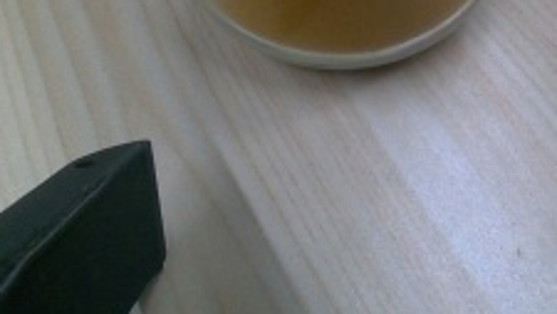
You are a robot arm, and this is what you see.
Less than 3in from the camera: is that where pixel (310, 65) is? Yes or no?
No.

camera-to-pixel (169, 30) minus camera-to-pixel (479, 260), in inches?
1.6in.

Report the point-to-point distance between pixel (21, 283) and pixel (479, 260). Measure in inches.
3.8in.

